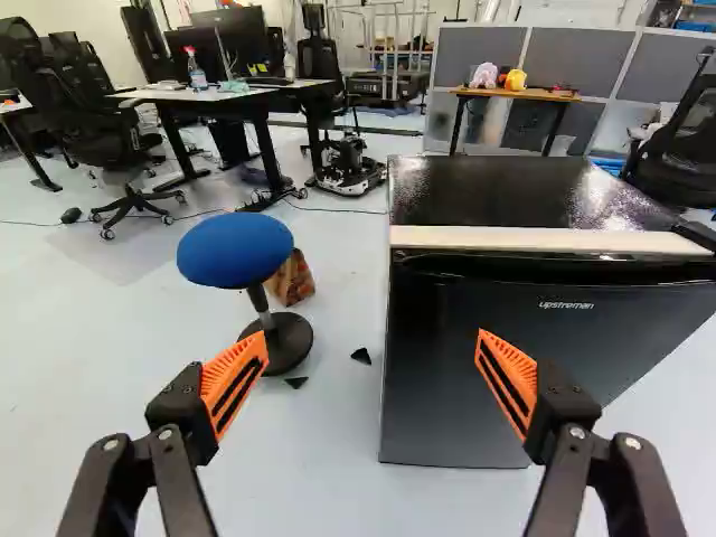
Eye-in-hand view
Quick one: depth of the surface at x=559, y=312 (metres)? About 0.351 m.
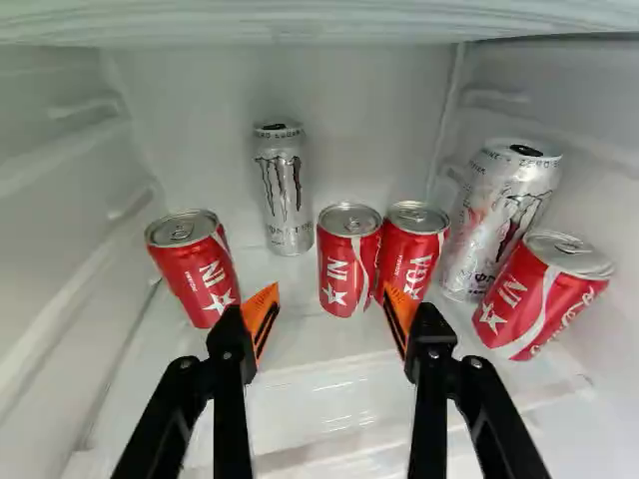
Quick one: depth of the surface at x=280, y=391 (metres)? About 0.193 m.
